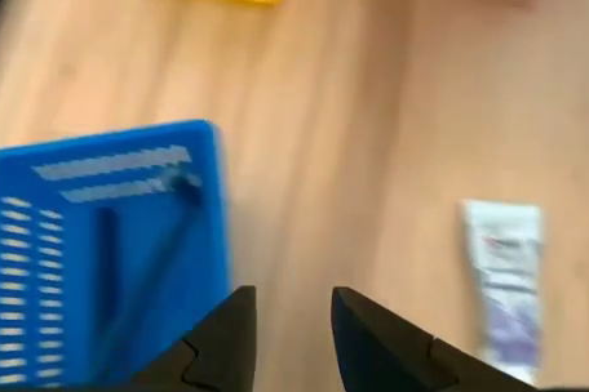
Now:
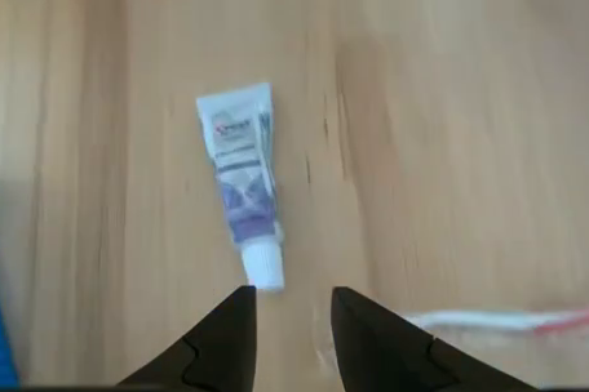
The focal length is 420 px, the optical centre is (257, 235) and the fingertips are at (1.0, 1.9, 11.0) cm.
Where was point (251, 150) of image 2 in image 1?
[522, 275]
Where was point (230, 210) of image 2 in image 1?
[496, 329]
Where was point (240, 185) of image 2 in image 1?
[509, 307]
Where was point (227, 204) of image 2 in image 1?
[495, 321]
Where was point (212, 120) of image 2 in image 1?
[481, 229]
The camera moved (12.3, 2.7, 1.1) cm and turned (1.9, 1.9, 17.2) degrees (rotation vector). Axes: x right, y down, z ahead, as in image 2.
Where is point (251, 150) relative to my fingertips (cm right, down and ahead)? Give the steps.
In image 1: (522, 275)
Lens distortion: small
With the camera's turn undone = (522, 275) rotated by (-1.9, -1.9, -17.2) degrees = (505, 211)
Parallax in x = 505 − 251 = 254 px
Pixels from centre = 505 − 257 = 248 px
Depth = (focal length × move right − pixels from centre × move ahead) / parallax = (420 × 12.3 − 248 × 1.1) / 254 = (5166 − 272.8) / 254 = 4893.2 / 254 = 19.3 cm
Right of the camera = (x − centre x) × depth / focal length = (251 − 257) × 19.3 / 420 = -0.3 cm
Down from the camera = (y − centre y) × depth / focal length = (150 − 235) × 19.3 / 420 = -3.9 cm
Offset = (right, down, depth) − fingertips = (-0.3, -3.9, 19.3) − (1.0, 1.9, 11.0) = (-1.3, -5.8, 8.3) cm
Between the fingers? no
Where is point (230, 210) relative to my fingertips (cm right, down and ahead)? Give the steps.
In image 1: (496, 329)
Lens distortion: small
With the camera's turn undone = (496, 329) rotated by (-1.9, -1.9, -17.2) degrees = (498, 270)
Parallax in x = 498 − 230 = 268 px
Pixels from centre = 498 − 257 = 241 px
Depth = (focal length × move right − pixels from centre × move ahead) / parallax = (420 × 12.3 − 241 × 1.1) / 268 = (5166 − 265.1) / 268 = 4900.9 / 268 = 18.3 cm
Right of the camera = (x − centre x) × depth / focal length = (230 − 257) × 18.3 / 420 = -1.2 cm
Down from the camera = (y − centre y) × depth / focal length = (210 − 235) × 18.3 / 420 = -1.1 cm
Offset = (right, down, depth) − fingertips = (-1.2, -1.1, 18.3) − (1.0, 1.9, 11.0) = (-2.2, -3.0, 7.3) cm
Between the fingers? no
